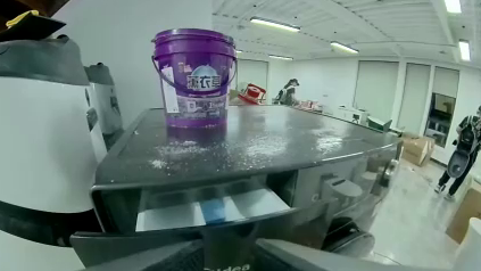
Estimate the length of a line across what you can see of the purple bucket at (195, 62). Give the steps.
Physical size: about 14.0 cm
Opposite edges: (160, 77), (232, 77)
Size in pixels = 232 - 160 = 72 px
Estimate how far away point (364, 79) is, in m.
4.360
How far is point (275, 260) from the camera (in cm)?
7.7
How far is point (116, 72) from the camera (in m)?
1.213
